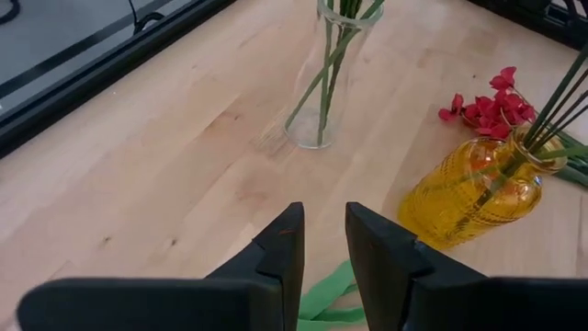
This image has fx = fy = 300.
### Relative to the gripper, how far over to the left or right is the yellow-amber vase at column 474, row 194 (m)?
The side offset from the fingertips to the yellow-amber vase at column 474, row 194 works out to 0.115m right.

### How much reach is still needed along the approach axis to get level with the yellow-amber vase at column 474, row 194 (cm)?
Counting only the direction the gripper points, the yellow-amber vase at column 474, row 194 is ahead of the jaw tips by 9.4cm.

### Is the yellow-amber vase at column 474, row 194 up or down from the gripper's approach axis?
For pointing at the yellow-amber vase at column 474, row 194, the required vertical shift in the gripper's frame is down.

